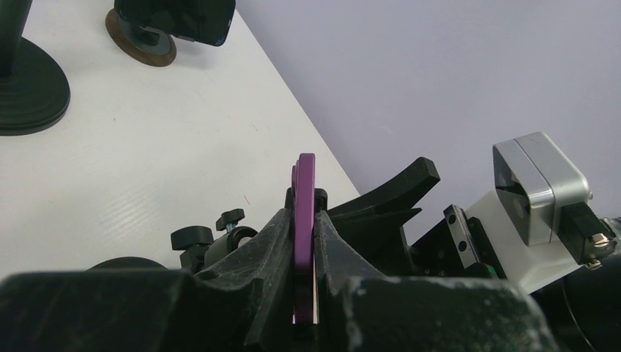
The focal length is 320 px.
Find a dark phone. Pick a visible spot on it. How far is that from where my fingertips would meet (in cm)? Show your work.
Where the fingertips would meet: pixel (304, 215), depth ≈ 14.9 cm
Dark phone: pixel (195, 20), depth ≈ 41.8 cm
Forward = object depth − fingertip depth = 41.8 − 14.9 = 26.9 cm
Right of the fingertips ≈ -15.4 cm
Down from the fingertips ≈ -22.7 cm
Straight-line distance = √(forward² + right² + down²) = √(26.9² + (-15.4)² + (-22.7)²) = 38.4 cm
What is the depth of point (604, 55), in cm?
50.3
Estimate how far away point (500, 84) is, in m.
0.571
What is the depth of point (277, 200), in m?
0.513
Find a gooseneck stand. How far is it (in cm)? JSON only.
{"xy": [33, 80], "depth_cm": 30.3}
